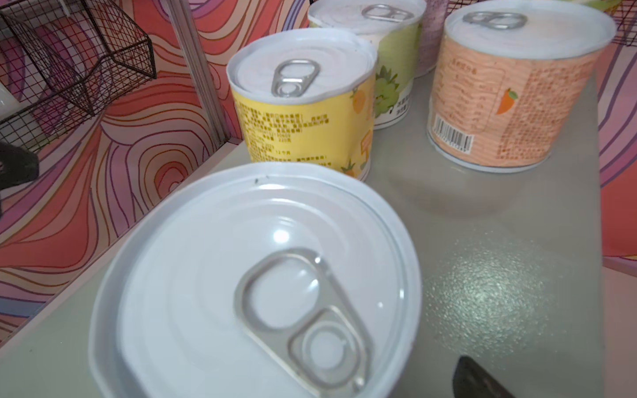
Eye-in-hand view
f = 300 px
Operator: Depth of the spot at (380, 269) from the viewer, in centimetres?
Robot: Roughly 7.0 cm.
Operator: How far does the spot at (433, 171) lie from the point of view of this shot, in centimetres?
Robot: Roughly 18.0 cm.
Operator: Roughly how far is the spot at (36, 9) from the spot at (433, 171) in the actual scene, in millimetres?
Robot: Roughly 622 mm.
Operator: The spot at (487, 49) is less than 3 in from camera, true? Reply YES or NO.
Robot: NO.
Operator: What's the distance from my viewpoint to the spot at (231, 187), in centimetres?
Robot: Roughly 9.2 cm.
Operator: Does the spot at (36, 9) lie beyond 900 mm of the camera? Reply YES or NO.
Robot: NO.
